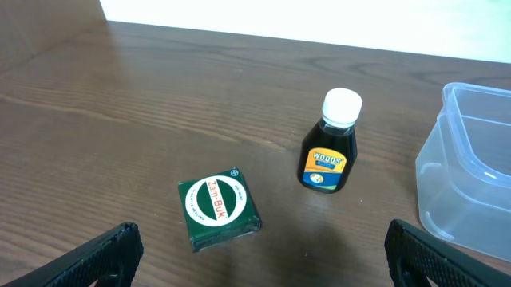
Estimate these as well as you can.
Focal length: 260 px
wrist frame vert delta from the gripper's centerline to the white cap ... Up: 1.0 centimetres
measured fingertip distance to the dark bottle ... 15.9 centimetres
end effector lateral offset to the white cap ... Right: 7.2 centimetres
